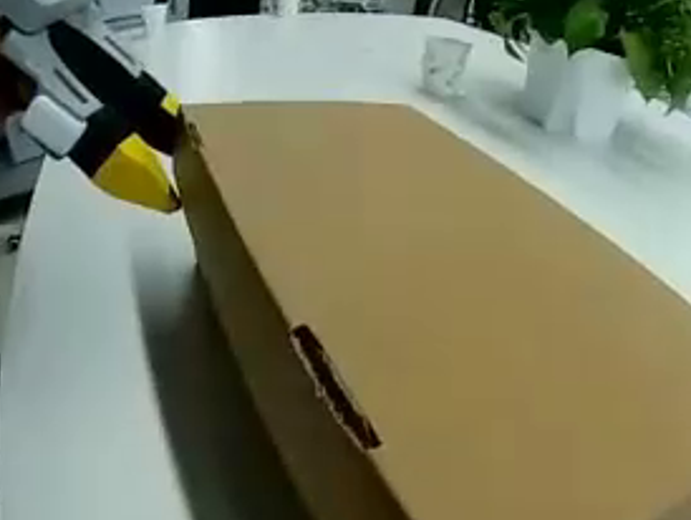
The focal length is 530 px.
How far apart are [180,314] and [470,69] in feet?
2.712

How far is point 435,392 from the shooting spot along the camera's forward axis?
0.113 metres

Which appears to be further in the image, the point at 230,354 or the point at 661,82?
the point at 661,82

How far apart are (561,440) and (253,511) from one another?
0.457 feet

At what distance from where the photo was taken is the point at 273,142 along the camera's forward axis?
0.782 feet

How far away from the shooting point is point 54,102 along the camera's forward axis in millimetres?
217

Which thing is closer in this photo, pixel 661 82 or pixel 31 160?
pixel 661 82

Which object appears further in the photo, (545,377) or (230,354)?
(230,354)

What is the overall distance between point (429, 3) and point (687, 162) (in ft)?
18.580

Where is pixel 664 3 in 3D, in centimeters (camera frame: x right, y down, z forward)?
(34.9, -32.5, 50.0)

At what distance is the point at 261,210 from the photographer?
0.179 metres

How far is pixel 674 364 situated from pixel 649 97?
56.2 cm

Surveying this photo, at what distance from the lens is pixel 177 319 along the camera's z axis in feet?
0.965

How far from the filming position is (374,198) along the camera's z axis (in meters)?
0.196

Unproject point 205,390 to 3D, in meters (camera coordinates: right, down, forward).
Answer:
(-0.070, 0.060, 0.250)

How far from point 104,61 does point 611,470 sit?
1.016ft

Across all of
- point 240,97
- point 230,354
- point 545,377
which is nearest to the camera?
point 545,377

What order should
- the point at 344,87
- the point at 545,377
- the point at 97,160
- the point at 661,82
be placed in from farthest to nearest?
the point at 344,87, the point at 661,82, the point at 97,160, the point at 545,377

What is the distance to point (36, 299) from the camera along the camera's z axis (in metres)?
0.308

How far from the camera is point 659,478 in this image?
9.3 cm

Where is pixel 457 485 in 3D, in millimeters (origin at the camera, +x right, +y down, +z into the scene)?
(20, 42, 92)

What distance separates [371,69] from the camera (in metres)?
0.858

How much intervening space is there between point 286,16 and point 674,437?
155.9 centimetres
